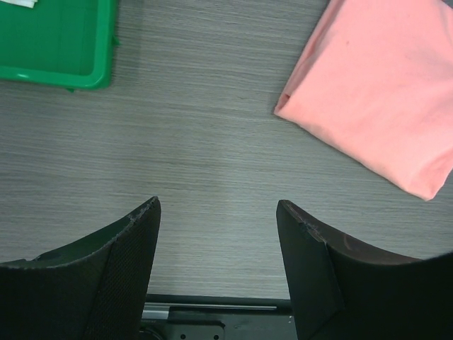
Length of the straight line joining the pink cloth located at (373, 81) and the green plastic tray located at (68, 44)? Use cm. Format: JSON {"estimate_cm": 36.1}
